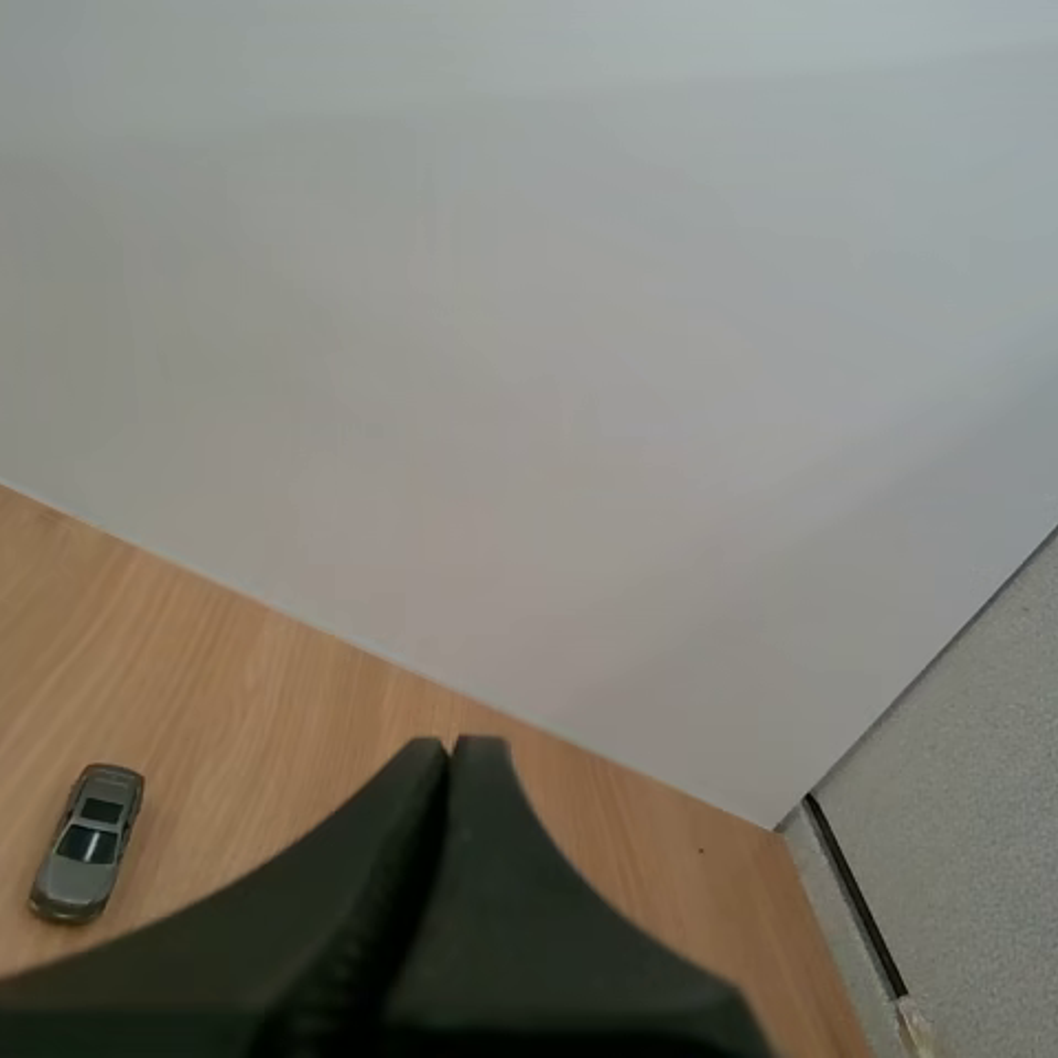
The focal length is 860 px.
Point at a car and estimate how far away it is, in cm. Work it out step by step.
Position in the image: (73, 882)
Edges: (61, 919), (113, 764)
Size in pixels = √((113 − 61)² + (919 − 764)²) = 163 px
Real size ≈ 6.1 cm
Depth = focal length × real size ÷ size in pixels = 860 × 6.1 ÷ 163 = 32.2 cm
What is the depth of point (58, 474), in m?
0.47
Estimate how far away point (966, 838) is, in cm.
52.1
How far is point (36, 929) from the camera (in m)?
0.30
